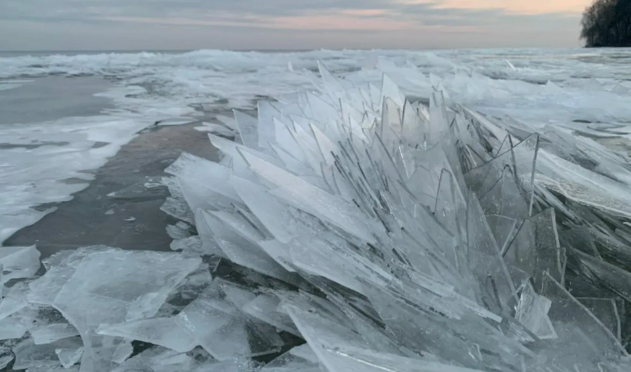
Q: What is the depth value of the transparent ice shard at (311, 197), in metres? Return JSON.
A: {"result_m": 1.609}
